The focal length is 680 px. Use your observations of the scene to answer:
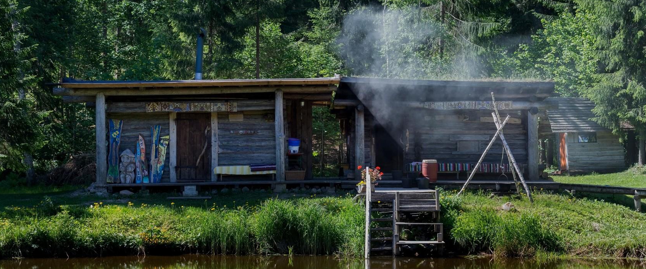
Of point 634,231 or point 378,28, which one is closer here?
point 634,231

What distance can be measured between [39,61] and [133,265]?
14847 mm

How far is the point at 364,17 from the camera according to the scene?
31729 mm

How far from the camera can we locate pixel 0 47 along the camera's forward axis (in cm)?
1983

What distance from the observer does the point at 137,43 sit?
3213 cm

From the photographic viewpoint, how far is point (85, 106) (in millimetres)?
26230

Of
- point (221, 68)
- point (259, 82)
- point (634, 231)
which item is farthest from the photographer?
point (221, 68)

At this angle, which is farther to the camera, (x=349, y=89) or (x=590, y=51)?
(x=590, y=51)

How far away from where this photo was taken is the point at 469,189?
1796cm

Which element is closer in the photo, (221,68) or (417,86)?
(417,86)

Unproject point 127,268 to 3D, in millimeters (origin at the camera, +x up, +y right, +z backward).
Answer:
(-2594, -3783, -13361)

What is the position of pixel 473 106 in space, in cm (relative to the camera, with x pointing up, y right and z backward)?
(78, 417, -1881)

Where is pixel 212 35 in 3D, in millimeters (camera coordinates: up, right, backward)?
(4120, -4615, -28519)

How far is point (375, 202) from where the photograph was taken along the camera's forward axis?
15365mm

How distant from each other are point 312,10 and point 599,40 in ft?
45.5

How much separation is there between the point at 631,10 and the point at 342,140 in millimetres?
12797

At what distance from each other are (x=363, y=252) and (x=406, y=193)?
178 centimetres

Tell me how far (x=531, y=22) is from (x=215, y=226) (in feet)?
87.0

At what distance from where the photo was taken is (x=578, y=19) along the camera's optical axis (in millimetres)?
31077

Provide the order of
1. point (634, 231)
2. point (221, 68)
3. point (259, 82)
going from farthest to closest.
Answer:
point (221, 68) → point (259, 82) → point (634, 231)

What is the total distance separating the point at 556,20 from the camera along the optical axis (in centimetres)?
3231

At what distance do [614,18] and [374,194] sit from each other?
16.8m

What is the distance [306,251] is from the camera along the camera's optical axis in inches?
570
